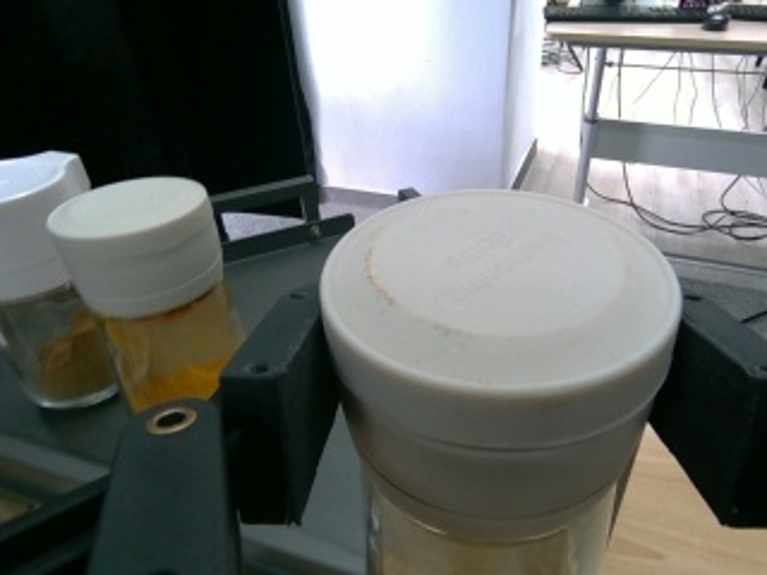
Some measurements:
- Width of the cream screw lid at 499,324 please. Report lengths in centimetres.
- 5 centimetres
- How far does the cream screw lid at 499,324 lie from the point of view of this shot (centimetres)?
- 7 centimetres
